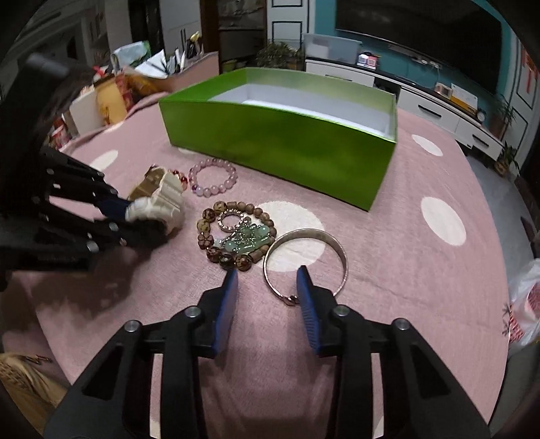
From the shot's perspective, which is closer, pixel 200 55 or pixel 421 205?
pixel 421 205

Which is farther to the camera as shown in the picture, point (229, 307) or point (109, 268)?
point (109, 268)

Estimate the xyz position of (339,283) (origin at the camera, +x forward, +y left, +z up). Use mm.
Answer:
(137, -52, -46)

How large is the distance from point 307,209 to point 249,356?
12.9 centimetres

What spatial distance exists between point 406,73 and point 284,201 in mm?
2129

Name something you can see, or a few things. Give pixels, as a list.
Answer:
- brown bead bracelet [233,236]
- silver bangle [305,260]

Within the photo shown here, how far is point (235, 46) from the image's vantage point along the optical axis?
2445mm

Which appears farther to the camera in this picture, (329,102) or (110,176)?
(329,102)

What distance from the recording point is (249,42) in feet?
8.589

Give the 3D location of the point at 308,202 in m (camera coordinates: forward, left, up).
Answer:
(0.188, -0.038, 0.016)

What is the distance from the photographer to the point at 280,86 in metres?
0.322

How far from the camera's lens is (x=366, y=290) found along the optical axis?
13.2 centimetres

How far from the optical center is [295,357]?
106mm

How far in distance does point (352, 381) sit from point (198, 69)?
0.668 metres

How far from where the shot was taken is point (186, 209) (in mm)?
186

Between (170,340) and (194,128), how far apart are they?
0.226m

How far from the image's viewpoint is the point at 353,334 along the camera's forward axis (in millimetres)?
63

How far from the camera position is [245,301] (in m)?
0.131
